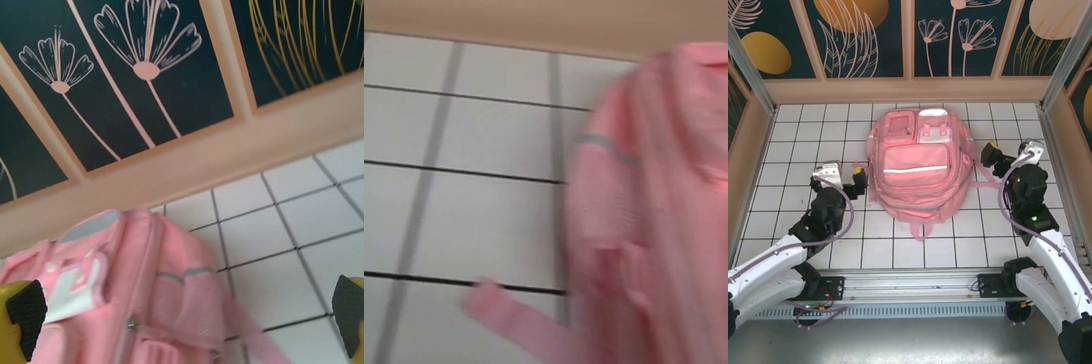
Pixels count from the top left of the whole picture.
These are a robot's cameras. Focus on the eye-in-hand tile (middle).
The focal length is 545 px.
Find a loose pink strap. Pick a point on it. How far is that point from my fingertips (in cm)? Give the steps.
Where the fingertips would meet: pixel (533, 319), depth ≈ 9.4 cm
Loose pink strap: pixel (514, 317), depth ≈ 31.8 cm
Forward = object depth - fingertip depth = 31.8 - 9.4 = 22.4 cm
Right of the fingertips ≈ -0.8 cm
Down from the fingertips ≈ 8.1 cm
Straight-line distance = √(forward² + right² + down²) = √(22.4² + (-0.8)² + 8.1²) = 23.8 cm
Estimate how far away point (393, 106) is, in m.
0.470
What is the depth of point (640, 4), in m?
0.568
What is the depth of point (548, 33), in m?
0.587
